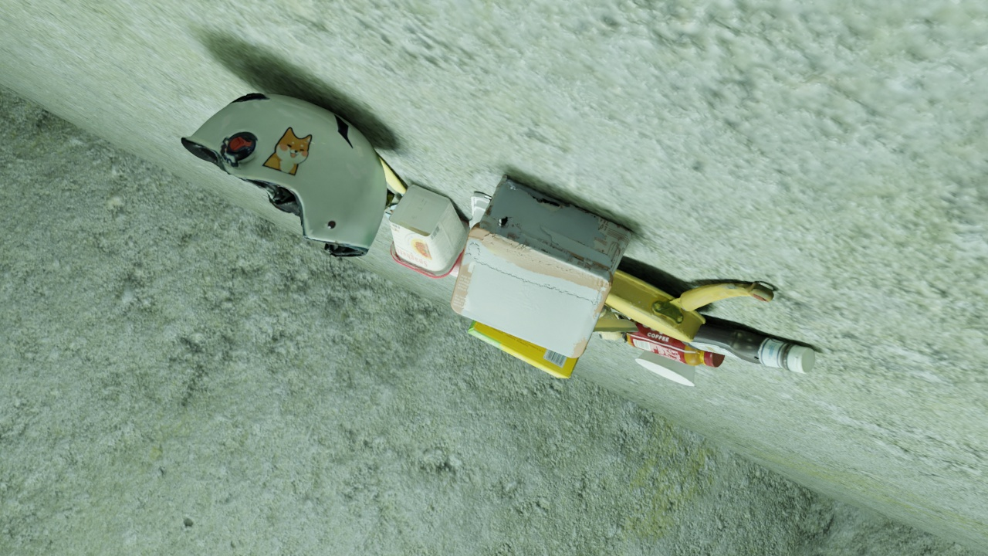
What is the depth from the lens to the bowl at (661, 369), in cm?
135.1
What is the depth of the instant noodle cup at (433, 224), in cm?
114.5
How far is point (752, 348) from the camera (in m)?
0.997
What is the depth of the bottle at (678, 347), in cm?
120.4
